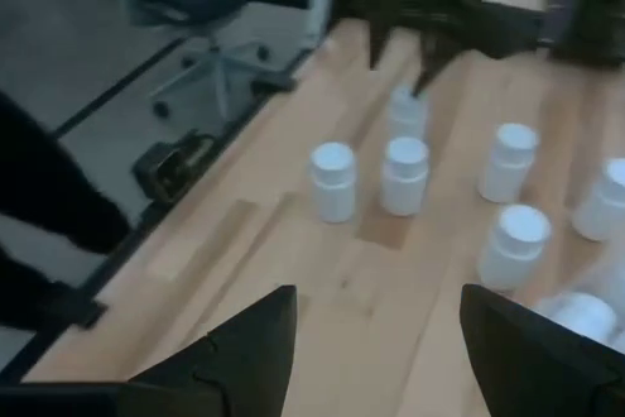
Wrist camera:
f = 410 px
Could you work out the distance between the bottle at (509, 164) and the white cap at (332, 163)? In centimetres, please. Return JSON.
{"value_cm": 16.3}

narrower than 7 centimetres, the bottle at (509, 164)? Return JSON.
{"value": true}

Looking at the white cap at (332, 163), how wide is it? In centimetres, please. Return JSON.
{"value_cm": 3.7}

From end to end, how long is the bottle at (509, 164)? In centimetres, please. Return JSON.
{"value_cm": 7.6}

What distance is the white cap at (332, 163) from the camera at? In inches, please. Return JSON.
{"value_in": 13.8}

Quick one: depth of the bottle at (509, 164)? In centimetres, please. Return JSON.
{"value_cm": 37.4}

